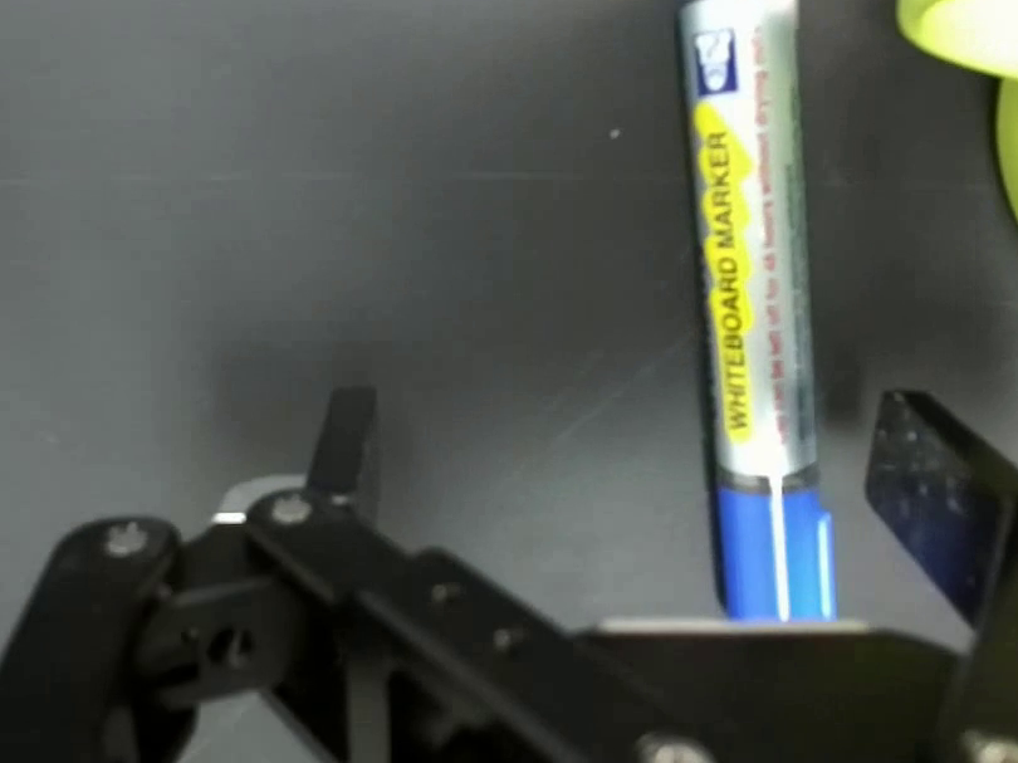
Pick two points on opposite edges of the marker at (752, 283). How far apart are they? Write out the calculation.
True size ≈ 1.7 cm
Opposite edges: (704, 287), (807, 280)
Apparent size = √((807 - 704)² + (287 - 280)²) = 103 px
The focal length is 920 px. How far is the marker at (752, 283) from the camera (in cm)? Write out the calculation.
Distance from the camera = focal length × true size / apparent size = 920 × 1.7 / 103 = 15.2 cm
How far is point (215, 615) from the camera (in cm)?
11.2
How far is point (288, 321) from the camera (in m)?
0.180
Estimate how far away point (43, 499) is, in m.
0.189
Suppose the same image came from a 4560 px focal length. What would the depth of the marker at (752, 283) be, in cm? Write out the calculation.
Distance from the camera = focal length × true size / apparent size = 4560 × 1.7 / 103 = 75.3 cm
